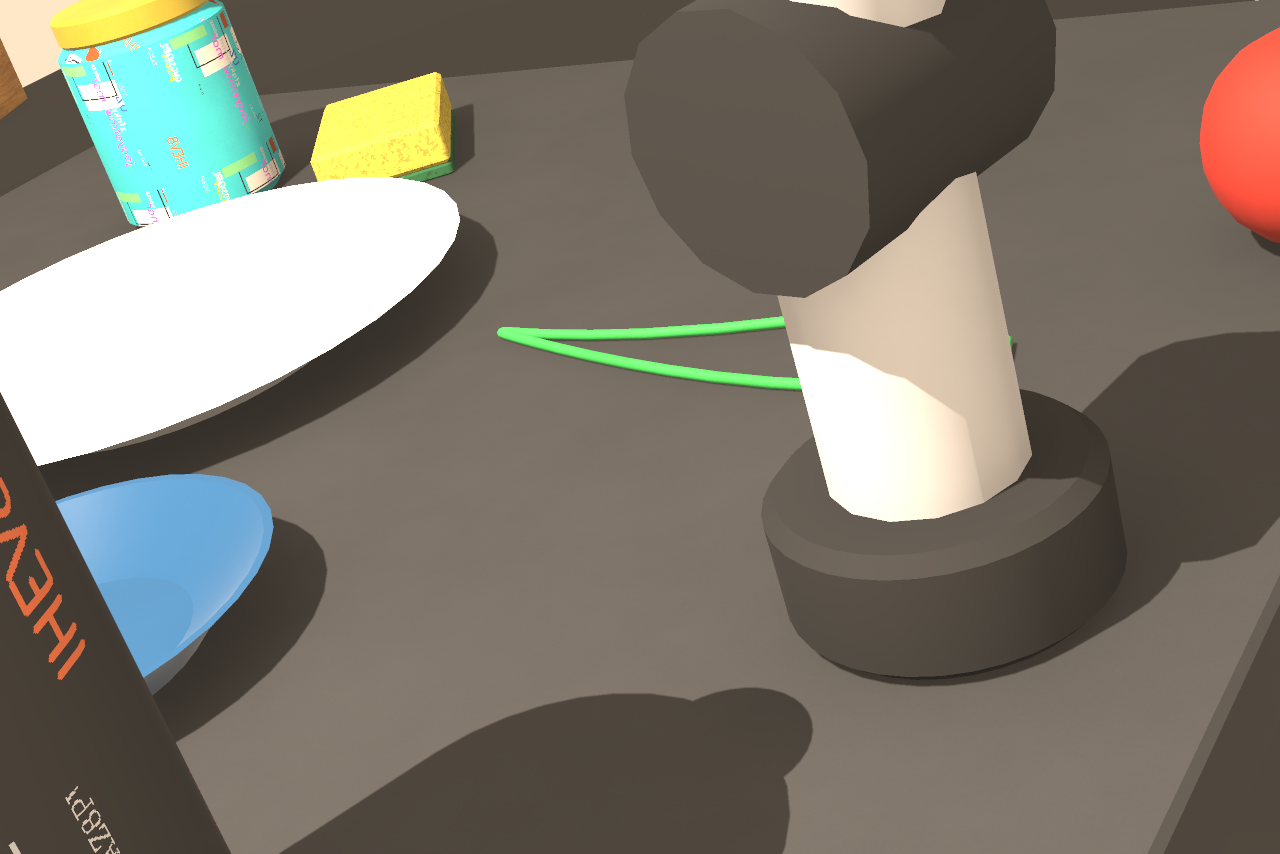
the spot at pixel (913, 167) vs the jar at (167, 103) farther: the jar at (167, 103)
the sponge at (389, 134) distance from lens: 84.1 cm
more remote of the plate at (208, 308) and the spot at pixel (183, 667): the plate at (208, 308)
camera distance the spot at pixel (147, 257) minus the spot at pixel (962, 192): 45.0 cm
